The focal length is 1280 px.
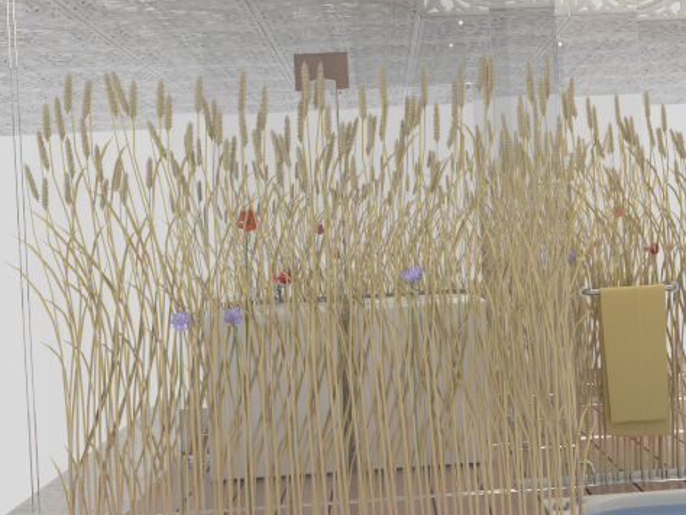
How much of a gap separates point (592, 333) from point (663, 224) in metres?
0.57

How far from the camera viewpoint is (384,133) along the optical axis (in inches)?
168

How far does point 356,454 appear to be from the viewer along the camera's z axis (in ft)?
14.1

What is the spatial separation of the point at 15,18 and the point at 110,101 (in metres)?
0.41

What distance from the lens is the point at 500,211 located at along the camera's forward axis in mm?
4266

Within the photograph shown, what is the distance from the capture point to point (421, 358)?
4.28m

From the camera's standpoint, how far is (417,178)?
4274mm

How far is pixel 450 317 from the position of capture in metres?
4.28

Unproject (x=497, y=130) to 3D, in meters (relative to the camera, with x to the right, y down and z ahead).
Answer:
(0.52, -0.42, 4.26)

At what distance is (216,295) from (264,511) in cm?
73

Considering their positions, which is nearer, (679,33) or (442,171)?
(442,171)

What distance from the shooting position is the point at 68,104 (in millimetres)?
4306

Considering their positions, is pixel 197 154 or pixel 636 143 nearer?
pixel 197 154

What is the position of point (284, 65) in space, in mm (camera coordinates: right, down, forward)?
(-192, -636, 4281)

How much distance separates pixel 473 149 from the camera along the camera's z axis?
427cm

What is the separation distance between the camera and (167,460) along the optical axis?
4.31 m

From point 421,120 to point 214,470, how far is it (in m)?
1.34

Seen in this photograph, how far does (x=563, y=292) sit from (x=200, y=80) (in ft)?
4.59

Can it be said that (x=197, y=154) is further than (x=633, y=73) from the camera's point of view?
No

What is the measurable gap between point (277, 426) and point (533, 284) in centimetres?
97

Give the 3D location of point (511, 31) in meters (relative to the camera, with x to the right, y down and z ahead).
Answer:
(0.56, -0.76, 4.25)
